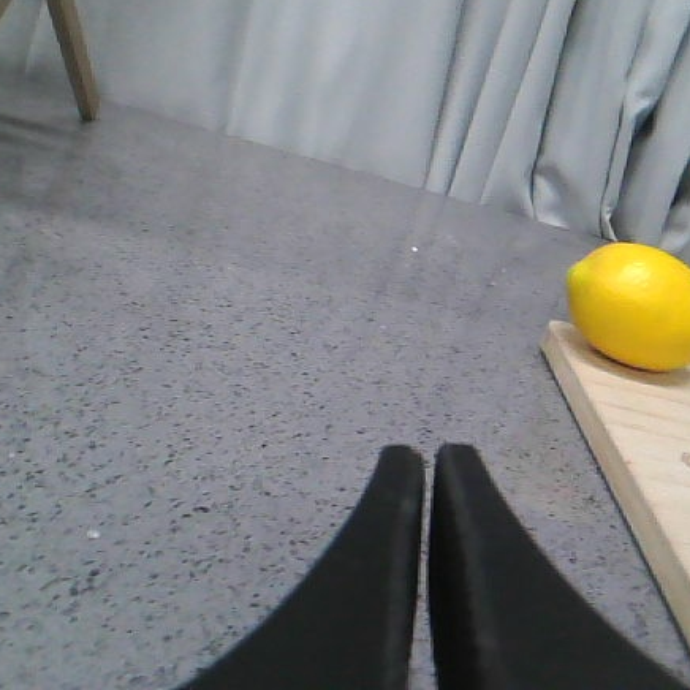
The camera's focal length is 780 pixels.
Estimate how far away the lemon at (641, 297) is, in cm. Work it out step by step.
True size ≈ 6.4 cm
Opposite edges: (641, 246), (641, 367)
Size in the image = 367 - 246 = 121 px
Distance from the camera = focal length · true size / size in the image = 780 · 6.4 / 121 = 41.3 cm
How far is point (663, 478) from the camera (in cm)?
32.6
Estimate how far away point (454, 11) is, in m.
0.72
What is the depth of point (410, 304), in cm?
47.4
